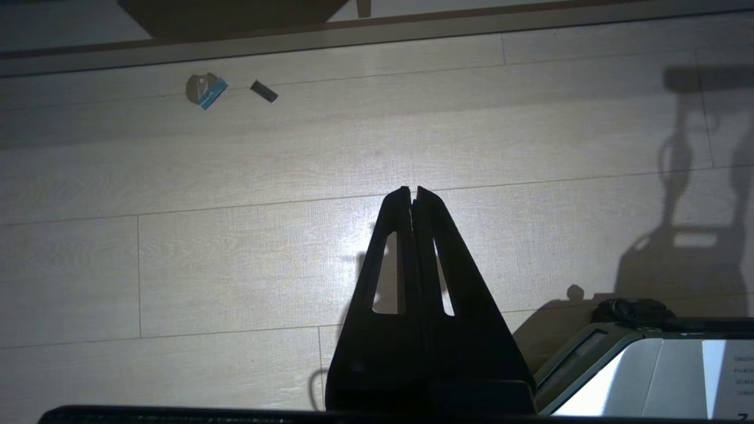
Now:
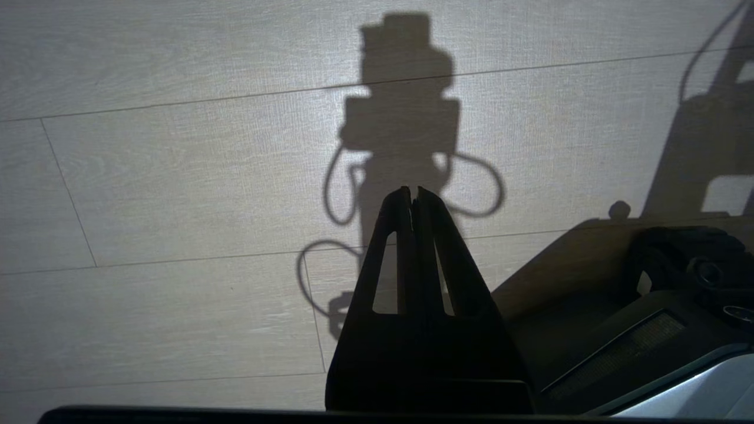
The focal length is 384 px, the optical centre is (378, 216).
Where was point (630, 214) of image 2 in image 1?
[584, 296]
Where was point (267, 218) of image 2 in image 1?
[292, 295]
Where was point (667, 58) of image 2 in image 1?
[583, 180]
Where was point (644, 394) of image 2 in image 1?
[583, 383]
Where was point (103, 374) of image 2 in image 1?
out of view
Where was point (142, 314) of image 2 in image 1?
[168, 386]
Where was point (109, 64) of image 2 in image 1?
[197, 179]
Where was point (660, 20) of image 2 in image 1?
[571, 157]
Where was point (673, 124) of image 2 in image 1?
[599, 225]
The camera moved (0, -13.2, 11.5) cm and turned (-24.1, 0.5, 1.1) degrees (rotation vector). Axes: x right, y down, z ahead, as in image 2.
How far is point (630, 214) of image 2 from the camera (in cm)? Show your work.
Same point in image 1: (584, 296)
Lens distortion: small
Corrected for the turn = (584, 296) rotated by (24.1, -0.5, -1.1) degrees = (580, 128)
Shift in y = 128 - 214 = -86 px
Pixels from centre = 128 - 216 = -88 px
Depth = (focal length · move down - pixels from centre · move ahead) / shift = (384 · (-13.2) - (-88) · 11.5) / (-86) = (-5068.8 - (-1012)) / (-86) = -4056.8 / (-86) = 47.2 cm
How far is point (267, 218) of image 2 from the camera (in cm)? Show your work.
Same point in image 1: (292, 295)
Lens distortion: small
Corrected for the turn = (292, 295) rotated by (24.1, -0.5, -1.1) degrees = (288, 133)
Shift in y = 133 - 218 = -85 px
Pixels from centre = 133 - 216 = -83 px
Depth = (focal length · move down - pixels from centre · move ahead) / shift = (384 · (-13.2) - (-83) · 11.5) / (-85) = (-5068.8 - (-954.5)) / (-85) = -4114.3 / (-85) = 48.4 cm
